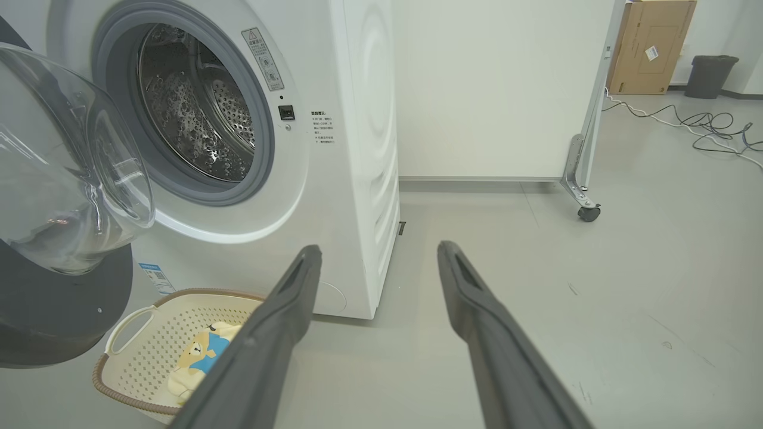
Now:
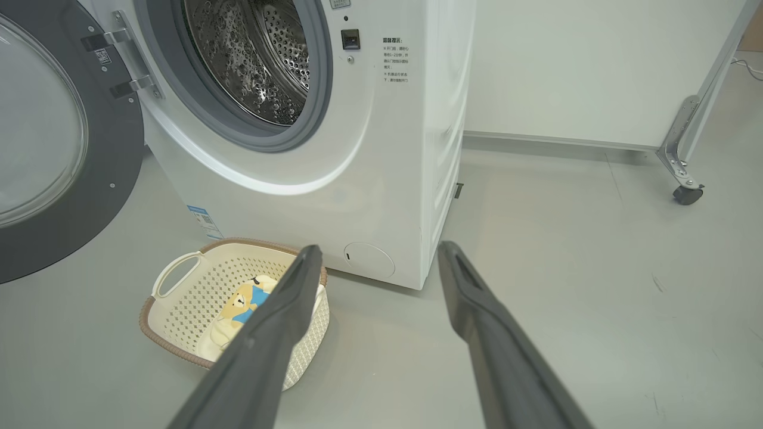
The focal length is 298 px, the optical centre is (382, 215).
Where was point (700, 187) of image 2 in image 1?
[597, 206]
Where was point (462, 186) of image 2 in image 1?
[404, 224]
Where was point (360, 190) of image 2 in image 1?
[306, 233]
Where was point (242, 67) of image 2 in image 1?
[193, 132]
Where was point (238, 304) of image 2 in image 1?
[195, 353]
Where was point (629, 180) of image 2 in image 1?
[542, 206]
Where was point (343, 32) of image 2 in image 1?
[280, 107]
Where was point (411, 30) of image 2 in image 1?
[332, 105]
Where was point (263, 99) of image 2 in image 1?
[214, 159]
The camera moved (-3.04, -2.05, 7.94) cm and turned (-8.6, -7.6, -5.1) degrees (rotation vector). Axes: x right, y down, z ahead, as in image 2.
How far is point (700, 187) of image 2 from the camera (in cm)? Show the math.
Same point in image 1: (597, 206)
Lens distortion: too large to triangulate
Depth by eye ~ 74.0 cm
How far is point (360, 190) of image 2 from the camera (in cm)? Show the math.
Same point in image 1: (306, 233)
Lens distortion: small
With the camera's turn undone = (306, 233) rotated by (8.6, 7.6, 5.1) degrees = (347, 183)
Disparity in x = 347 - 360 = -13 px
Pixels from centre = 347 - 382 = -35 px
Depth = (focal length * move right - pixels from centre * move ahead) / disparity = (298 * (-3.04) - (-35) * 7.94) / (-13) = (-905.92 - (-277.9)) / (-13) = -628.02 / (-13) = 48.3 cm
